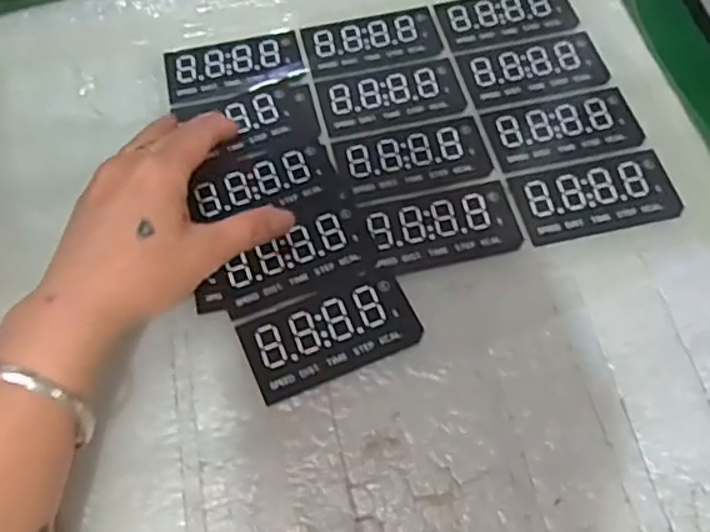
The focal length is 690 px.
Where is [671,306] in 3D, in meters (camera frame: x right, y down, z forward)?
(0.168, 0.022, 0.376)

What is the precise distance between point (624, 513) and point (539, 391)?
0.222 feet

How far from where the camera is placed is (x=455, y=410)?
35.0 cm

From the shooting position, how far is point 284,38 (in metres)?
0.487

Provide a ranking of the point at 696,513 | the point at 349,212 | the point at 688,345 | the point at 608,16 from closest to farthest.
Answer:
the point at 696,513
the point at 688,345
the point at 349,212
the point at 608,16

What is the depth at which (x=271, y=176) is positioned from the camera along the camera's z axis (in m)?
0.424

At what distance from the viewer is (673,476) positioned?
33.3 centimetres

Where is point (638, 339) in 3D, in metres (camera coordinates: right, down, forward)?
(0.147, 0.038, 0.366)

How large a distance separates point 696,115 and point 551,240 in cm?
14.6

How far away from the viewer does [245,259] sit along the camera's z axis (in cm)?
39.3

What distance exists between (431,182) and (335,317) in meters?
0.106

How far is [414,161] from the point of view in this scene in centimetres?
42.8

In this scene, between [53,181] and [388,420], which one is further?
[53,181]

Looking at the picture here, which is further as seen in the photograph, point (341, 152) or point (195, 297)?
point (341, 152)

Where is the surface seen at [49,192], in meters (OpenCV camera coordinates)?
(-0.187, -0.045, 0.419)

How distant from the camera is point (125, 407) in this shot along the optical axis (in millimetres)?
351

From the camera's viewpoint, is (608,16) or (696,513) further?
(608,16)

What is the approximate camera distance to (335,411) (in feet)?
1.145

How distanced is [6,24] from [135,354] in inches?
11.34

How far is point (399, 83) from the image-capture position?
46.1 centimetres

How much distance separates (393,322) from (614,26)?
10.73 inches

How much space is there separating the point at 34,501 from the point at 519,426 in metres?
0.223

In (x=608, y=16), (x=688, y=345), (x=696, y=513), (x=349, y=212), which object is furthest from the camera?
(x=608, y=16)
